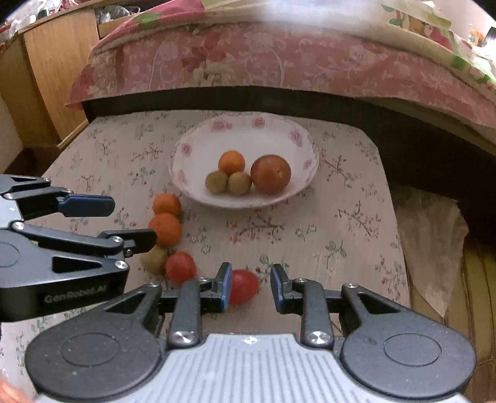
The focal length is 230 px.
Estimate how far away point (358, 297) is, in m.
0.081
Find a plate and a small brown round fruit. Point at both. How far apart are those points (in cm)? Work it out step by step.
Plate: pixel (255, 135), depth ≈ 32.1 cm
Small brown round fruit: pixel (240, 181), depth ≈ 24.6 cm
Gap across the image ≈ 8.2 cm
Depth gap = 32.1 - 24.6 = 7.5 cm
Distance = sqrt(gap across the image^2 + depth gap^2) = sqrt(8.2^2 + 7.5^2) = 11.1 cm
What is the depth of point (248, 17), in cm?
26.9
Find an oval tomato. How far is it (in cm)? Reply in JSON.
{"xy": [243, 289], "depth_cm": 18.0}
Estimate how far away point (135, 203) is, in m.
0.270
